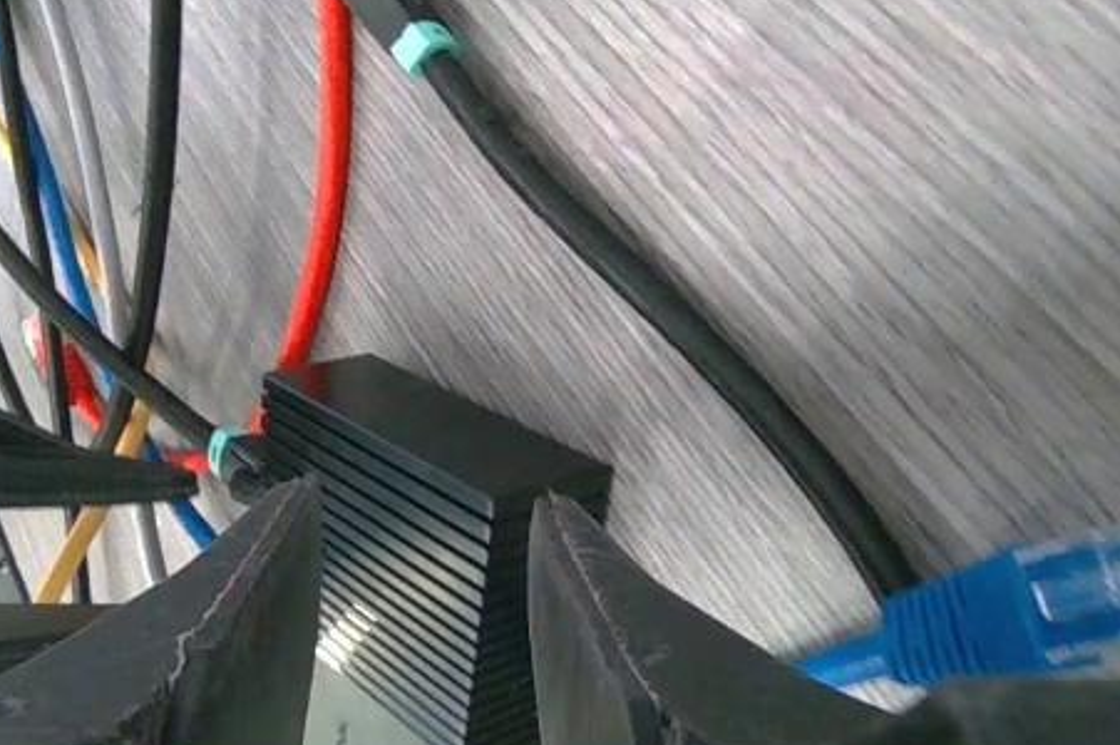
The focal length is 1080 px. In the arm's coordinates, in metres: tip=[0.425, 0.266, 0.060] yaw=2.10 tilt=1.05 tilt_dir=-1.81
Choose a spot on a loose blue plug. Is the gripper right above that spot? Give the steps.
Loose blue plug: pixel (1118, 574)
Going straight down, the gripper lands at: (633, 449)
Error right in the image ≈ 0.075 m
Error up in the image ≈ 0.005 m, after correcting for the viewing angle (in raw pixels, the point is below the landing spot)
Image right, in the arm's axes = (cos(yaw), sin(yaw)) = (cos(2.10), sin(2.10)) = (-0.505, 0.863)
Image up, in the arm's axes = (-sin(yaw), cos(yaw)) = (-0.863, -0.505)
Move = error right · image right + error up · image up = 0.075 · (-0.505, 0.863) + 0.005 · (-0.863, -0.505) = (-0.042, 0.062) m
New position = tip + move = (0.425, 0.266) + (-0.042, 0.062) = (0.383, 0.328) m
Distance to move = √((-0.042)² + 0.062²) = 0.075 m
Lined up (within 0.02 m)? 0.075 ≥ 0.02, so no
